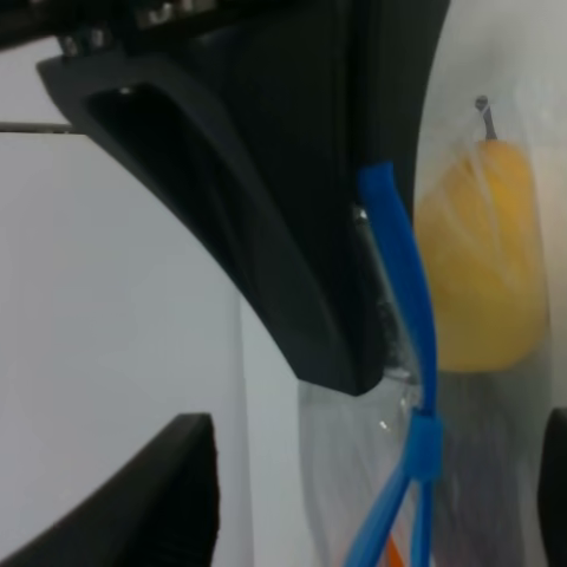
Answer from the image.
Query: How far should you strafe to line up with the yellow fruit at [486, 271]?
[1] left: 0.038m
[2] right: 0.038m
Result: [2] right: 0.038m
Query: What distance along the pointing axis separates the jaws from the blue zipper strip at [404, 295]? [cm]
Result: 0.6cm
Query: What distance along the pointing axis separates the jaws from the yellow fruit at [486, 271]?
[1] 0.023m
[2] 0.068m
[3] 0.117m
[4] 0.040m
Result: [3] 0.117m
